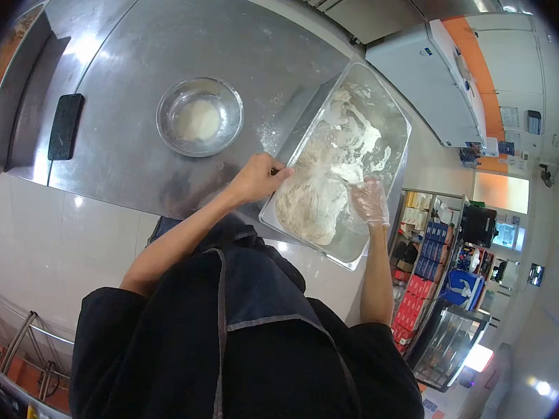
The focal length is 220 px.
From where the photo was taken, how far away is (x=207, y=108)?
446mm

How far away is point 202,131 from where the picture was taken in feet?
1.493

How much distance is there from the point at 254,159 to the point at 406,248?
2.353 metres

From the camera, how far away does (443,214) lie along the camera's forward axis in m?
1.771

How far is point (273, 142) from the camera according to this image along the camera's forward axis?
0.542 m

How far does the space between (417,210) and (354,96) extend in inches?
71.21

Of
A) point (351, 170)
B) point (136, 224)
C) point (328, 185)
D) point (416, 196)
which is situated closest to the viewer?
point (351, 170)

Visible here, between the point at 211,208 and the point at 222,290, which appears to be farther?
the point at 211,208

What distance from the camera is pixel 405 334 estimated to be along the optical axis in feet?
5.141

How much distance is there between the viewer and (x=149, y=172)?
0.409 metres

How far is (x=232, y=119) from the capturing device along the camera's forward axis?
0.460 meters

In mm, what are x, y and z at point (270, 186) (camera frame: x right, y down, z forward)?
(-16, -40, 361)

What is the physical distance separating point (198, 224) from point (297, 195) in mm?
308

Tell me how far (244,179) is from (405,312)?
2110 millimetres

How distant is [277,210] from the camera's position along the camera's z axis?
0.522 m

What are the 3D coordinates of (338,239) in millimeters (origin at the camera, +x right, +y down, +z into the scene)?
(179, 90, 628)

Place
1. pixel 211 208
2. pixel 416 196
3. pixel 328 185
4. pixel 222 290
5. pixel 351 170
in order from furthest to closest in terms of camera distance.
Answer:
pixel 416 196 → pixel 328 185 → pixel 351 170 → pixel 211 208 → pixel 222 290

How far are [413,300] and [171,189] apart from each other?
2.116 metres

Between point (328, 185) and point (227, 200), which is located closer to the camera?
point (227, 200)

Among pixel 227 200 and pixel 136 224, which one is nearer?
pixel 227 200

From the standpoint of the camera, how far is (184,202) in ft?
1.535

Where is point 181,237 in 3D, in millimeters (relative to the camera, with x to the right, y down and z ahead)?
(-156, 43, 314)

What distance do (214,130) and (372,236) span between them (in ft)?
1.384
